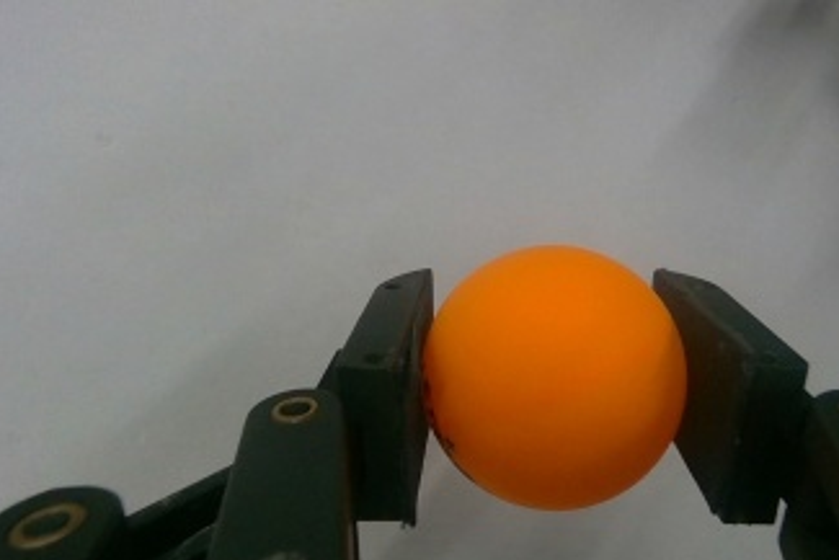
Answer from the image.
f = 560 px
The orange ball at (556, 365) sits 3.0 in from the camera.
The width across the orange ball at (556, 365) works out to 1.5 in.
